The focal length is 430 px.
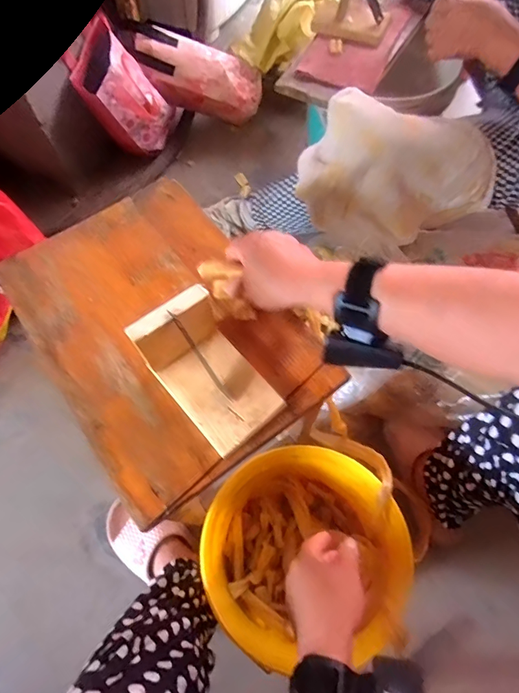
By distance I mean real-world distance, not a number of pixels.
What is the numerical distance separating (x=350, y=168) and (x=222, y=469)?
1.714 feet

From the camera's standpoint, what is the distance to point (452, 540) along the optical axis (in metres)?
0.73

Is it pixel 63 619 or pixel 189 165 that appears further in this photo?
pixel 189 165

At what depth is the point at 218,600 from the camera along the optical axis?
51.3cm

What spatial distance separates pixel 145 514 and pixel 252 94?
1104 mm

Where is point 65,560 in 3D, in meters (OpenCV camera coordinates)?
(-0.335, 0.370, 0.738)

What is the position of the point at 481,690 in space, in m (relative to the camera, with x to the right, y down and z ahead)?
(0.345, 0.533, 0.663)

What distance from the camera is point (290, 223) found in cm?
88.4

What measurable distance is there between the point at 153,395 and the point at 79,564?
502mm

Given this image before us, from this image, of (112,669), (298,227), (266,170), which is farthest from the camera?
(266,170)

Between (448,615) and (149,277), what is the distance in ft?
2.34

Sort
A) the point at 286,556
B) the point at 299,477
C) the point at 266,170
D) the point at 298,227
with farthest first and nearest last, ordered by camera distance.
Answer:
the point at 266,170 > the point at 298,227 > the point at 299,477 > the point at 286,556

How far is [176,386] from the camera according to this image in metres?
0.40

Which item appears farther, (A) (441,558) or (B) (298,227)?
(B) (298,227)

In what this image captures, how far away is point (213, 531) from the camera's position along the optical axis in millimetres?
559

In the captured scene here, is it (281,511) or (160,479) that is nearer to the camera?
(160,479)

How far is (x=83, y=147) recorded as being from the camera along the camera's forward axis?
1.03m

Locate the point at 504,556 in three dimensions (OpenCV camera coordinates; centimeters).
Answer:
(40.9, 35.0, 71.2)

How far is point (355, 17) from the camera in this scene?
0.84 meters

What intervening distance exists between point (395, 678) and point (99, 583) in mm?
572

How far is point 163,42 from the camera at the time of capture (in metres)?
1.01

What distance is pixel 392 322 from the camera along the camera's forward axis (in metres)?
0.33

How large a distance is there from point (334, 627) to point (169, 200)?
472mm
